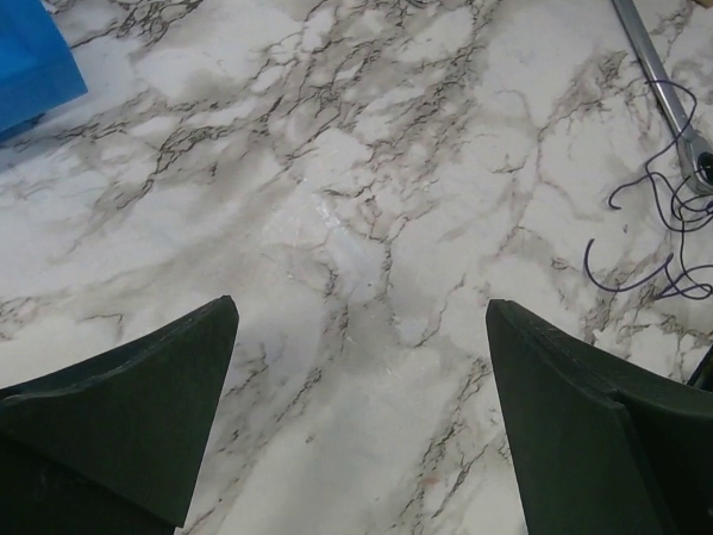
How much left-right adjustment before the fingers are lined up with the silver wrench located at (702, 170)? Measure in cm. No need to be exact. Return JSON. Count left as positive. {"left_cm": -26}
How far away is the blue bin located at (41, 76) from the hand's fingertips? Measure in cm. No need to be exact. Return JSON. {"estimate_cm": 15}
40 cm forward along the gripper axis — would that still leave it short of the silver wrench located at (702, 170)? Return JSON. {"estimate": false}
